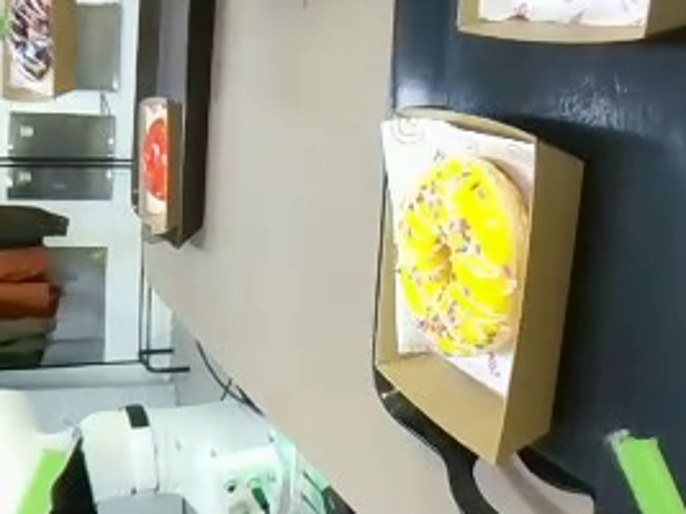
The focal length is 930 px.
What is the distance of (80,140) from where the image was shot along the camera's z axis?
4306 millimetres

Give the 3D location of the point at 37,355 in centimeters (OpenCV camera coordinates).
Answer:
(-141.4, 46.9, 415.1)

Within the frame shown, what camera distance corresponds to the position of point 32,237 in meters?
4.05

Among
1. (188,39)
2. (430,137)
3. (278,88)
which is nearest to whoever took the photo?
(430,137)

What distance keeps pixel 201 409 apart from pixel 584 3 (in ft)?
3.02

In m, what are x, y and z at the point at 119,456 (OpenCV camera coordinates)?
(-0.272, 0.246, 1.103)

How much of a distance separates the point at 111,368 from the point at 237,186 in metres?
3.80

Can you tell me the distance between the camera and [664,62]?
345 mm

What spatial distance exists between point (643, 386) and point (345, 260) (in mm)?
312

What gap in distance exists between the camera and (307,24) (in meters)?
0.70

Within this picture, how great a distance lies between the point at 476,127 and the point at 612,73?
7.5 centimetres

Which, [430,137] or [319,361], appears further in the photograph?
[319,361]

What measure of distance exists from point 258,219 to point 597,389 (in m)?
0.47

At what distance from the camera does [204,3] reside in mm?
927

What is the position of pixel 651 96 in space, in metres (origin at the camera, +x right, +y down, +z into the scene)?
(0.123, -0.063, 0.353)

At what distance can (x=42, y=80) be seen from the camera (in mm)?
843

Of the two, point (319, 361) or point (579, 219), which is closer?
point (579, 219)

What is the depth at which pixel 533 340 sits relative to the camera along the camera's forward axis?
0.40 meters

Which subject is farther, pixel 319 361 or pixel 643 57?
pixel 319 361

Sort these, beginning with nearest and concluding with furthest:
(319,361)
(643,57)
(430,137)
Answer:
(643,57) < (430,137) < (319,361)

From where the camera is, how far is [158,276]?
1189 mm

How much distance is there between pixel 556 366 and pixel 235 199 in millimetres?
516

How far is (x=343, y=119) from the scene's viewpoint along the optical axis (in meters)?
0.64
